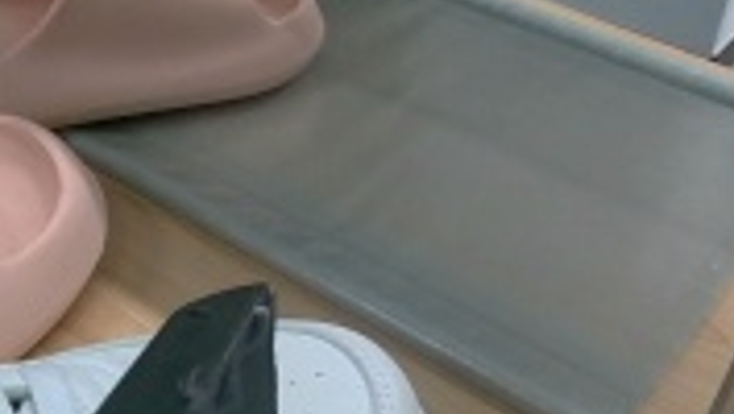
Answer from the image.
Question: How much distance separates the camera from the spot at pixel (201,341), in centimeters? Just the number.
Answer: 8.5

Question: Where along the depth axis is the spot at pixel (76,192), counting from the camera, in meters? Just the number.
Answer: 0.315

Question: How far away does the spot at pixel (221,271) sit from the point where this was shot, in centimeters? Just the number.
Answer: 34.3

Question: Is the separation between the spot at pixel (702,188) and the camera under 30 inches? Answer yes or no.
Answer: Yes

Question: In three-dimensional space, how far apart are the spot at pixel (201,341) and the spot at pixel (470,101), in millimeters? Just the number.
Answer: 375

